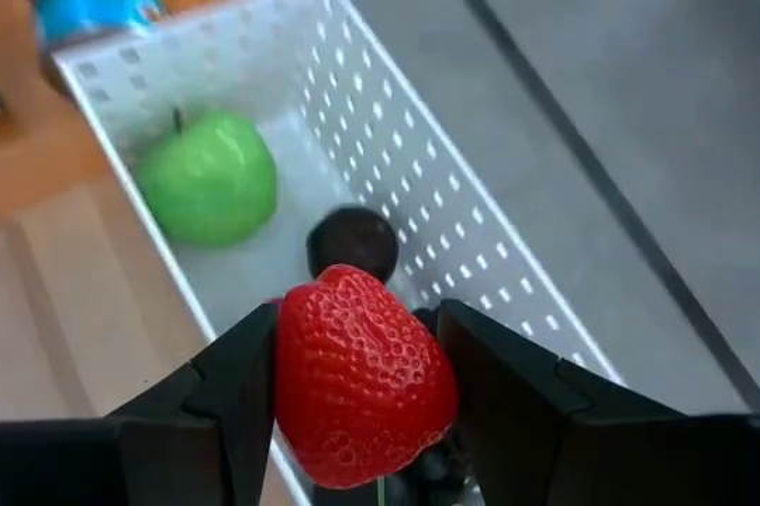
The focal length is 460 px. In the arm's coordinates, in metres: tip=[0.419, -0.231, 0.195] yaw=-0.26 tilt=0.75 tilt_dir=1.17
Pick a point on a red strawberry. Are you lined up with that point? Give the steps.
Red strawberry: pixel (362, 378)
Spot straight below the gripper: (370, 327)
Offset right in the image ≈ -0.006 m
Offset up in the image ≈ -0.014 m
Image right, in the arm's axes = (cos(yaw), sin(yaw)) = (cos(-0.26), sin(-0.26)) = (0.966, -0.257)
Image up, in the arm's axes = (-sin(yaw), cos(yaw)) = (0.257, 0.966)
Move = offset right · image right + offset up · image up = -0.006 · (0.966, -0.257) + (-0.014) · (0.257, 0.966) = (-0.009, -0.012) m
Target = tip + move = (0.419, -0.231) + (-0.009, -0.012) = (0.410, -0.243) m
Distance to move = √((-0.009)² + (-0.012)²) = 0.015 m
Lined up (within 0.02 m)? 0.015 < 0.02, so yes
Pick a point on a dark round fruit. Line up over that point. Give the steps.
Dark round fruit: pixel (353, 242)
Spot straight below the gripper: (370, 327)
Offset right in the image ≈ 0.023 m, ignoring height (the point only appears left of the landing spot because of the viewpoint)
Offset up in the image ≈ 0.080 m
Image right, in the arm's axes = (cos(yaw), sin(yaw)) = (cos(-0.26), sin(-0.26)) = (0.966, -0.257)
Image up, in the arm's axes = (-sin(yaw), cos(yaw)) = (0.257, 0.966)
Move = offset right · image right + offset up · image up = 0.023 · (0.966, -0.257) + 0.080 · (0.257, 0.966) = (0.043, 0.071) m
Target = tip + move = (0.419, -0.231) + (0.043, 0.071) = (0.462, -0.160) m
Distance to move = √(0.043² + 0.071²) = 0.083 m
Already lined up (within 0.02 m)? 0.083 ≥ 0.02, so no
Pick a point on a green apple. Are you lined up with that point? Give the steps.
Green apple: pixel (206, 179)
Spot straight below the gripper: (370, 327)
Offset right in the image ≈ -0.060 m
Offset up in the image ≈ 0.099 m
Image right, in the arm's axes = (cos(yaw), sin(yaw)) = (cos(-0.26), sin(-0.26)) = (0.966, -0.257)
Image up, in the arm's axes = (-sin(yaw), cos(yaw)) = (0.257, 0.966)
Move = offset right · image right + offset up · image up = -0.060 · (0.966, -0.257) + 0.099 · (0.257, 0.966) = (-0.033, 0.111) m
Target = tip + move = (0.419, -0.231) + (-0.033, 0.111) = (0.386, -0.120) m
Distance to move = √((-0.033)² + 0.111²) = 0.116 m
Lined up (within 0.02 m)? 0.116 ≥ 0.02, so no
